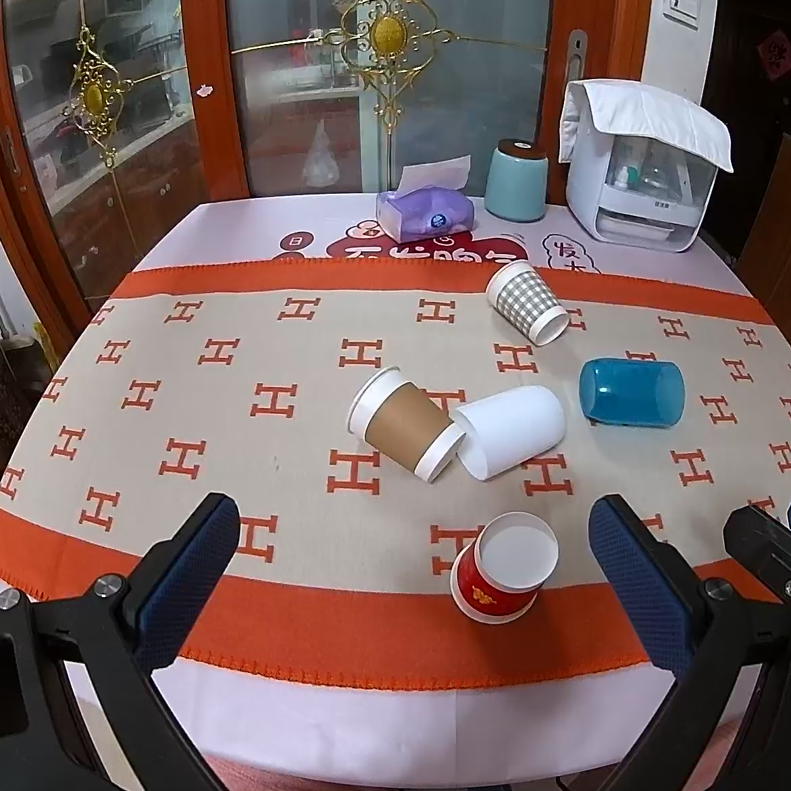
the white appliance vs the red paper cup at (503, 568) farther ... The white appliance.
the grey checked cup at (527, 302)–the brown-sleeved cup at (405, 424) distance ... 8.5 in.
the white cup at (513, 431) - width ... 2.5 in.
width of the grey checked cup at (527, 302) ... 2.4 in.
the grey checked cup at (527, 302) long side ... 4.1 in.
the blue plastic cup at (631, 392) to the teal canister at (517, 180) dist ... 17.6 in.
